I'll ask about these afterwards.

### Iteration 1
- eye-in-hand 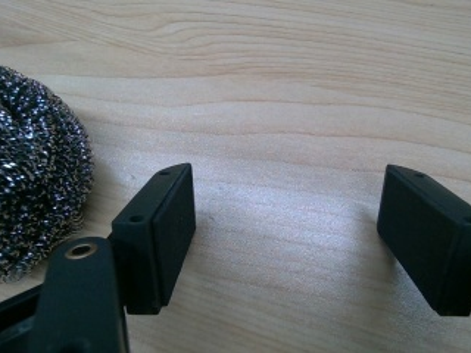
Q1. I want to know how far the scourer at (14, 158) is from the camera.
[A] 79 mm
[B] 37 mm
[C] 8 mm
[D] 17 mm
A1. A

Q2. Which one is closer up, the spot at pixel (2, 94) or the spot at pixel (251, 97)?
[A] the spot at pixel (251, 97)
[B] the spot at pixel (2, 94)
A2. B

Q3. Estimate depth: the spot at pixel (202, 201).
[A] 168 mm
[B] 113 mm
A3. B

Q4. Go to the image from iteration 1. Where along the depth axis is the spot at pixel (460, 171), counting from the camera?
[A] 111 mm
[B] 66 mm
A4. A

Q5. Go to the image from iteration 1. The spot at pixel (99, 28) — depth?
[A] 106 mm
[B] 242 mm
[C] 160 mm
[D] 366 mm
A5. C


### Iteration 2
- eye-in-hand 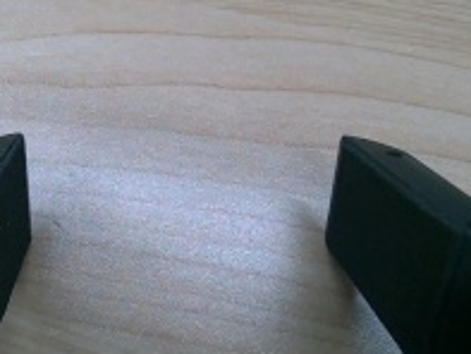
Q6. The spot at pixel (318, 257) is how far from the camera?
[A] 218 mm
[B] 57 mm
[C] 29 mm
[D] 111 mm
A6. D

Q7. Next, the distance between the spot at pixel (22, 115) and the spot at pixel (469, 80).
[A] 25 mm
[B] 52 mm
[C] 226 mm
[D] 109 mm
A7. D

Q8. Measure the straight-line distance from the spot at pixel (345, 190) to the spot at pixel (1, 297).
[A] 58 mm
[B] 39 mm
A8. A

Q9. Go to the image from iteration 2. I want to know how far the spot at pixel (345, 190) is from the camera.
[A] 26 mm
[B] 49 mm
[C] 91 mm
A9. C

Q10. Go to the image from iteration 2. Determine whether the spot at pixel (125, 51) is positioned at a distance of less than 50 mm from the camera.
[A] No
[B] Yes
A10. A

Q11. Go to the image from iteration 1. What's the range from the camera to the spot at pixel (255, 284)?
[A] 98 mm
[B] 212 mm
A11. A

